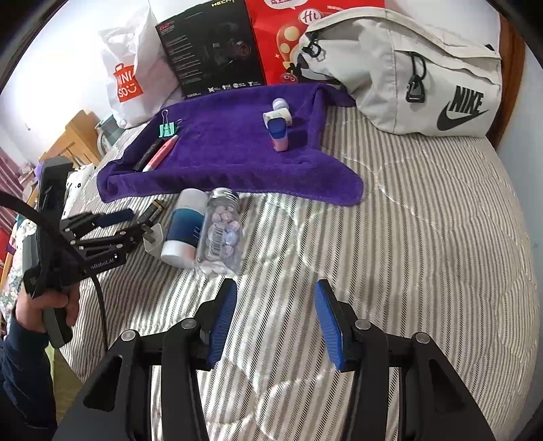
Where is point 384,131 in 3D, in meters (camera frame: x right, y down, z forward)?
(0.154, -0.141, 0.242)

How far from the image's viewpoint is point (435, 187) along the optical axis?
7.35 inches

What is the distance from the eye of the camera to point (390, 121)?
8.62 inches

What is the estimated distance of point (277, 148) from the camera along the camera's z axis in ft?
0.772

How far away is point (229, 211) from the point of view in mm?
188

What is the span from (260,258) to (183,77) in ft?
1.506

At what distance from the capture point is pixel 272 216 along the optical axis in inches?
8.02

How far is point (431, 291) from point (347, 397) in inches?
4.42

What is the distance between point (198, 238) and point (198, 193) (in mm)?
49

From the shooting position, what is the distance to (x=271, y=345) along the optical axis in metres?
0.145

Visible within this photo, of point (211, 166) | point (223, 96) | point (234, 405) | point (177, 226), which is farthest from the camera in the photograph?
point (223, 96)

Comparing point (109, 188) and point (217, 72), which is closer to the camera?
point (109, 188)

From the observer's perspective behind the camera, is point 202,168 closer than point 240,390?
No

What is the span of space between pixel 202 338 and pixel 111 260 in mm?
149

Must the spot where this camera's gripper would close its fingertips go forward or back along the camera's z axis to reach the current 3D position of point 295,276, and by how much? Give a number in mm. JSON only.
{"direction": "forward", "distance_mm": 41}

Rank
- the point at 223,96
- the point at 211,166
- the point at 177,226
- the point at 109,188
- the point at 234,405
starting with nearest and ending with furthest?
the point at 234,405
the point at 177,226
the point at 211,166
the point at 109,188
the point at 223,96

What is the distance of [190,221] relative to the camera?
0.184 metres

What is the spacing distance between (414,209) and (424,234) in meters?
0.029

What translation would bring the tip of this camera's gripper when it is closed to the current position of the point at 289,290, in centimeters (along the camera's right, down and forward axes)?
(1.0, 1.3, 3.6)

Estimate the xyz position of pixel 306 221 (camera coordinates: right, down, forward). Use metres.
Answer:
(0.029, -0.008, 0.194)

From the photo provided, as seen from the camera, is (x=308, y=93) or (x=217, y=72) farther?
(x=217, y=72)

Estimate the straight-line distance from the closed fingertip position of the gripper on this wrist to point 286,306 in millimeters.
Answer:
39

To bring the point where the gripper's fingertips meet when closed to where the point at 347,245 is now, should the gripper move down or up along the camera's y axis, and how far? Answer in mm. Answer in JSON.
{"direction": "up", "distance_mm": 23}

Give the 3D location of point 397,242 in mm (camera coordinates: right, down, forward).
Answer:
(111, 11, 167)

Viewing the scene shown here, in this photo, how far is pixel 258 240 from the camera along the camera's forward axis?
0.634 ft

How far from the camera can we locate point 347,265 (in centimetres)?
16.7
